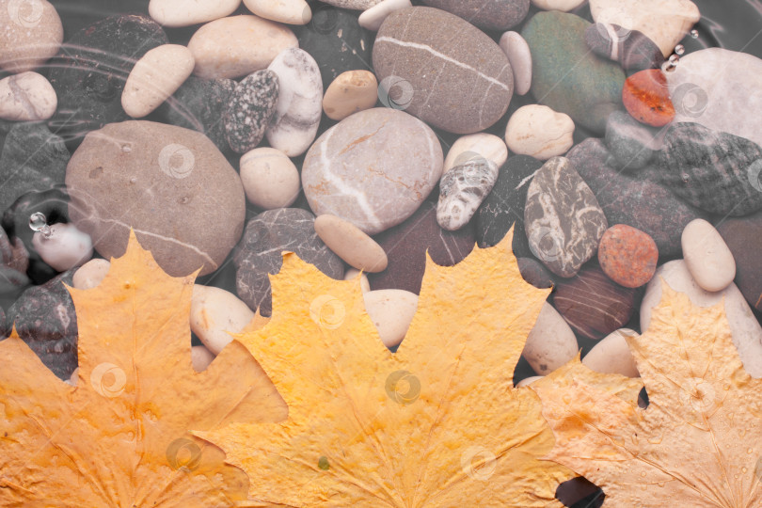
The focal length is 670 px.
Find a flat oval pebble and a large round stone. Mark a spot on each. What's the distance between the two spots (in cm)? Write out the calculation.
Flat oval pebble: at (446, 61), depth ~ 26.2 cm
Large round stone: at (156, 194), depth ~ 25.3 cm
Gap in the image plane ~ 12.2 cm
Depth gap = 26.2 - 25.3 = 0.9 cm
Straight-line distance = sqrt(gap in the image plane**2 + depth gap**2) = sqrt(12.2**2 + 0.9**2) = 12.2 cm
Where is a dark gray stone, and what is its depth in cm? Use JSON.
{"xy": [272, 249], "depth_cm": 25.5}
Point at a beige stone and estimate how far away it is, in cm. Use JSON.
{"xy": [238, 46], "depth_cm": 26.7}
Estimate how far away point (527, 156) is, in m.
0.264
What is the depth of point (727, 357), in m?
0.217
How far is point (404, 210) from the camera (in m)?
0.258
